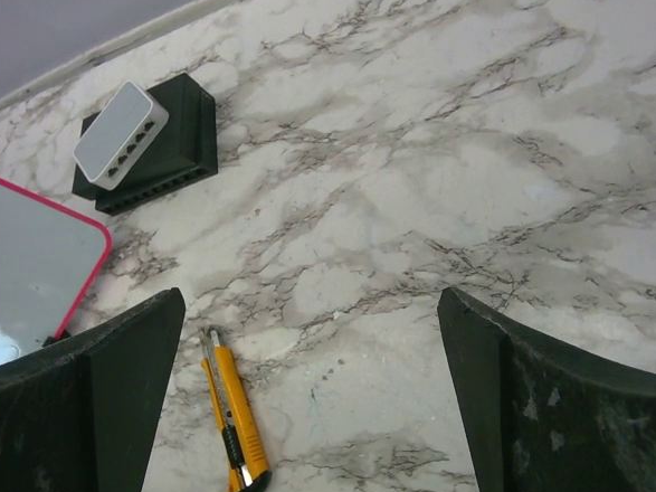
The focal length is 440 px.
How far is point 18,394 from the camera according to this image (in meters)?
0.072

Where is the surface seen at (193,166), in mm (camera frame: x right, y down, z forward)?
(-137, -82, 445)

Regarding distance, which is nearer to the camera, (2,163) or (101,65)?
(101,65)

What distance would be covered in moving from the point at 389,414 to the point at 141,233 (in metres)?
0.337

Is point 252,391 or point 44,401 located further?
point 252,391

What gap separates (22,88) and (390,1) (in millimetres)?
662

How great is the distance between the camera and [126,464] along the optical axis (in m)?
0.109

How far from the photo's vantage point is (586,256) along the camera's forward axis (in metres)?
0.293

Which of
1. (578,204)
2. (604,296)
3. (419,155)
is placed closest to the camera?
(604,296)

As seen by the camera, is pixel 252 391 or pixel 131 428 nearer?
pixel 131 428

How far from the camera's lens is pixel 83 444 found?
9.0 centimetres

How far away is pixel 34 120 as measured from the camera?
2.208ft

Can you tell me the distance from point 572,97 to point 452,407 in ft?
0.803

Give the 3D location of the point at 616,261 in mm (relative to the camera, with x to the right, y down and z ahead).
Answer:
(189, 10, 285)

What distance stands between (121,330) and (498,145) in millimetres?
313

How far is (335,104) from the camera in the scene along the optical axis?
0.420 meters

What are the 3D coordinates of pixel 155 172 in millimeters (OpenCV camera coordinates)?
(-178, -76, 450)

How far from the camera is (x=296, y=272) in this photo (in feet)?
1.275

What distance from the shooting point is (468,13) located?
0.383 metres

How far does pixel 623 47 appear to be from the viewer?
1.045 feet

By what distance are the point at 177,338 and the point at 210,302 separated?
0.287 m

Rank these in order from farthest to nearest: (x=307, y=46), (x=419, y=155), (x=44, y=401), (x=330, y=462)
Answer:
(x=307, y=46) → (x=419, y=155) → (x=330, y=462) → (x=44, y=401)

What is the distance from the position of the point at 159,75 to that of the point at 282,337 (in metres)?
0.393
